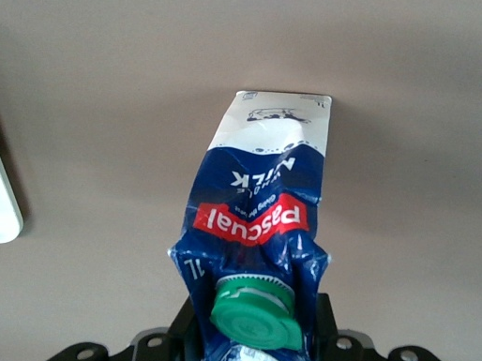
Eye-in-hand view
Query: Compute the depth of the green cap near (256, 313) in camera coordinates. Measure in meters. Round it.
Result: ~0.13 m
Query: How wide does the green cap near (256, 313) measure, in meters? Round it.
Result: ~0.03 m
